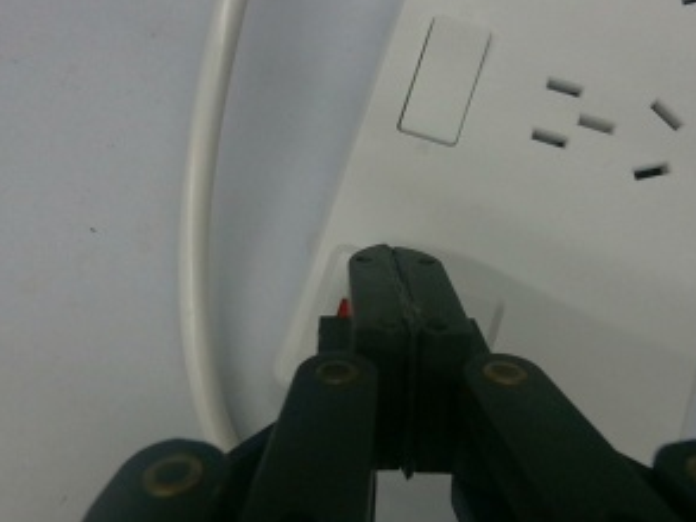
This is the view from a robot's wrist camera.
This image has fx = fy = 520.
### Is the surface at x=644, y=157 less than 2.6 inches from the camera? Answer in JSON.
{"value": false}

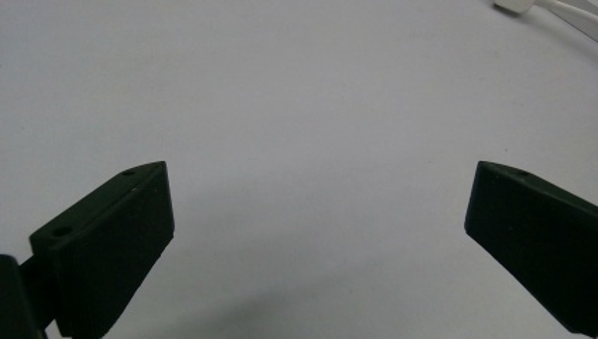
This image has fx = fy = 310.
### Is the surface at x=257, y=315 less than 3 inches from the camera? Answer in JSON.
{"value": false}

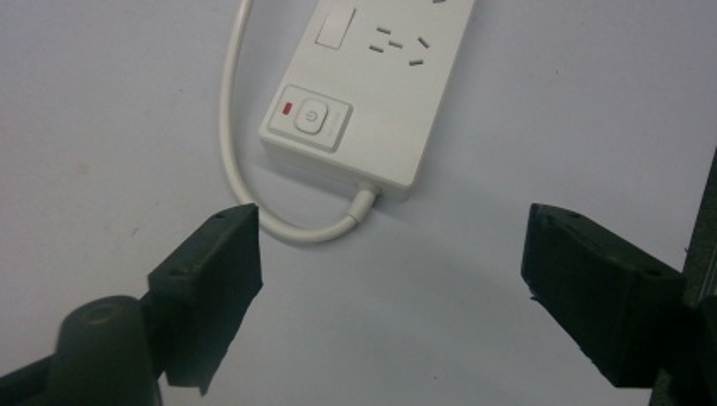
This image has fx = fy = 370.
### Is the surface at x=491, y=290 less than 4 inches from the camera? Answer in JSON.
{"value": false}

